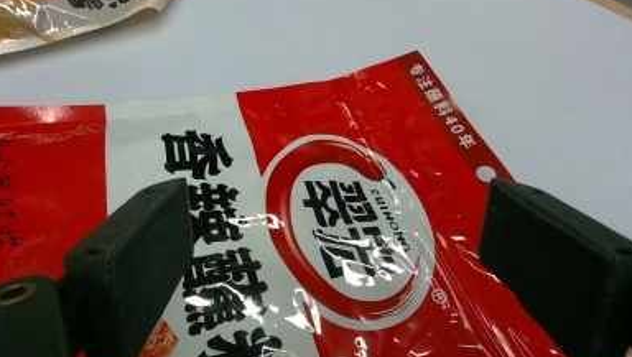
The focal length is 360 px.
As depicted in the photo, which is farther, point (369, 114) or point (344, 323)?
point (369, 114)

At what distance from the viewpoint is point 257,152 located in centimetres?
15.5

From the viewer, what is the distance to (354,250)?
13.6 cm

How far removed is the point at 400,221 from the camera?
0.145m

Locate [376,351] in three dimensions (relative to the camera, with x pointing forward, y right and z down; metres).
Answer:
(0.117, 0.019, 0.056)

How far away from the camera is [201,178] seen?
0.457 feet

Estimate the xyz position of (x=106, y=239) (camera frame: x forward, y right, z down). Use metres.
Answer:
(0.065, -0.039, 0.011)

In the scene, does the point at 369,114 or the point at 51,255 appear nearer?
the point at 51,255

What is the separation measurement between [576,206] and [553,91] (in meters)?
0.088

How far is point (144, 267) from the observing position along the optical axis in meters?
0.071

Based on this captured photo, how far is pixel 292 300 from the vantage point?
0.398 ft

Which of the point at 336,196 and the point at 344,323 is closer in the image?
the point at 344,323

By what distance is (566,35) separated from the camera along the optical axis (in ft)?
0.891

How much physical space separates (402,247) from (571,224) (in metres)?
0.071

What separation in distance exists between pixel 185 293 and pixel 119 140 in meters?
0.067

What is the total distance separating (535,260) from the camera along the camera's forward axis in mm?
78

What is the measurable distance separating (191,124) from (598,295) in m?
0.145

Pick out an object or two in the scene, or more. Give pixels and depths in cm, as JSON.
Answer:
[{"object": "red pouch", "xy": [229, 124], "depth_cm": 16.1}, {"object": "orange pouch", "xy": [56, 7], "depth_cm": 16.8}]
